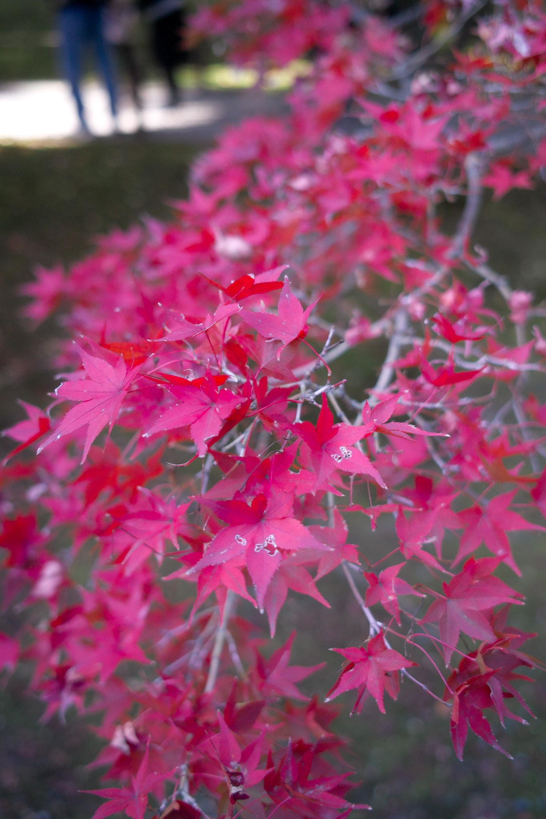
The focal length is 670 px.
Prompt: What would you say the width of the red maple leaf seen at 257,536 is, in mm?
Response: About 57 mm.

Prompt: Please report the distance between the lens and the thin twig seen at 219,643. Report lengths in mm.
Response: About 426 mm.

